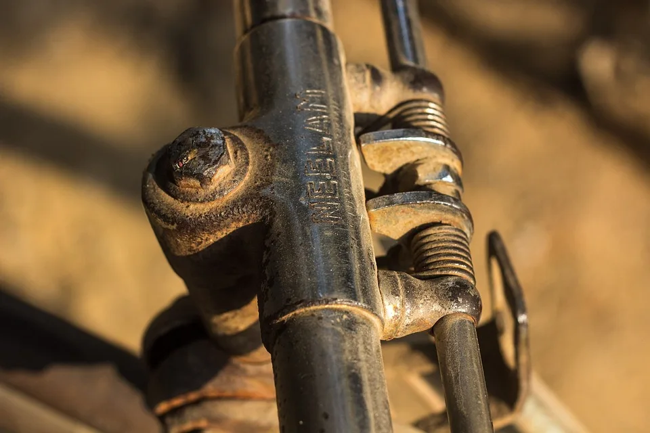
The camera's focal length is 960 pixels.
Input: What depth does the camera see the metal joint at pixel (424, 301) at (cm)? A rough figure will do. Format: JSON
Output: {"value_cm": 20}
Input: Distance between the corroded bolt at pixel (199, 157) and point (442, 233) please
(in cm) A rough figure will do. Format: JSON
Output: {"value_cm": 6}
Input: What's the range from the camera to the corroded bolt (cm)? A rough figure will do. Format: JSON
Output: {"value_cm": 20}
Input: Looking at this photo, what's the depth of point (442, 233) (cm)? A rough figure will do. Format: JSON
Output: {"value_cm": 22}
Input: I'd like the distance from the camera to point (159, 187). (in cm) A rough figure will do. Format: JSON
Output: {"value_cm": 21}
Input: Estimate the distance between the camera and point (344, 155). (in cm) A rough figure will do. Format: JSON
Output: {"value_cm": 21}
Input: Estimate depth: point (153, 199). (in cm) A rough figure will do. Format: JSON
Output: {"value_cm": 21}
